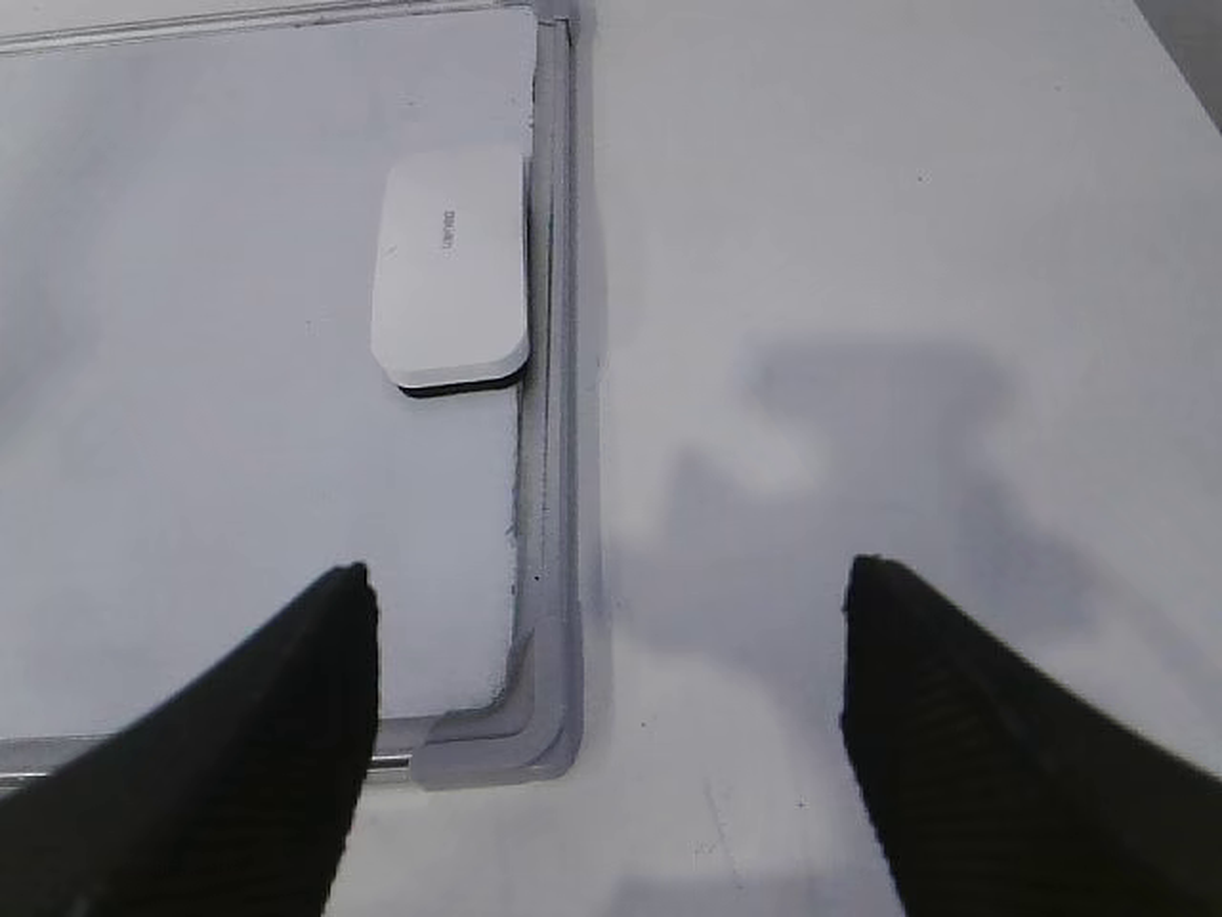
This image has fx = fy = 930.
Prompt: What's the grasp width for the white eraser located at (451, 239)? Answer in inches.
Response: About 2.4 in across.

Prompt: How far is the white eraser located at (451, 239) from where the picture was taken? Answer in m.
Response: 0.390 m, roughly.

